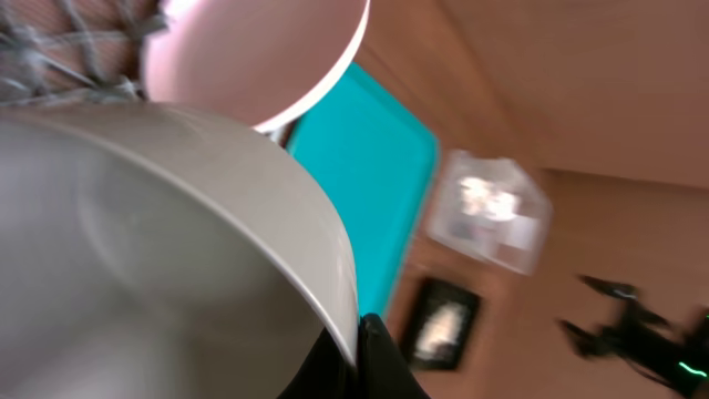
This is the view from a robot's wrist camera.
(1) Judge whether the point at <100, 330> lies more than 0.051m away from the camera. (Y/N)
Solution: Y
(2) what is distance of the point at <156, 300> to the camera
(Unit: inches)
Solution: 4.9
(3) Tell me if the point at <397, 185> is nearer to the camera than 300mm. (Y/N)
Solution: N
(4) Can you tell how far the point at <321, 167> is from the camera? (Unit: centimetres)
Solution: 48.2
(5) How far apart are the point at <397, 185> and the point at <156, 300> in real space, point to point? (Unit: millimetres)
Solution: 505
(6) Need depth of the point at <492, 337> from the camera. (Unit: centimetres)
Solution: 106.7
